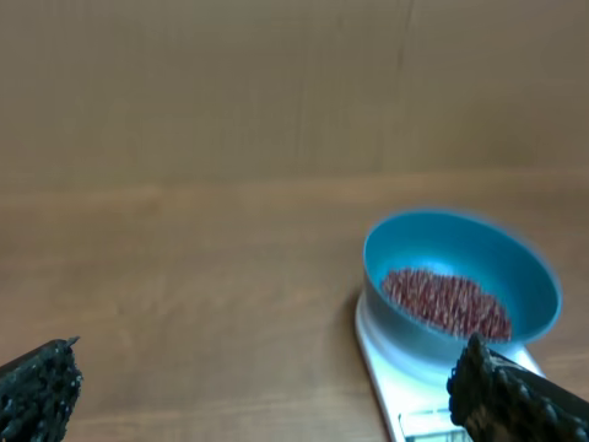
Find the depth of point (x=412, y=53). Give it in millimeters. -> 589 millimeters
Estimate, in the real 3D scene, the distance from point (x=52, y=359) to point (x=261, y=195). Give it in millimeters. -> 538 millimeters
what is distance of point (x=486, y=85) to the camera
Give it in millimeters. -> 641 millimeters
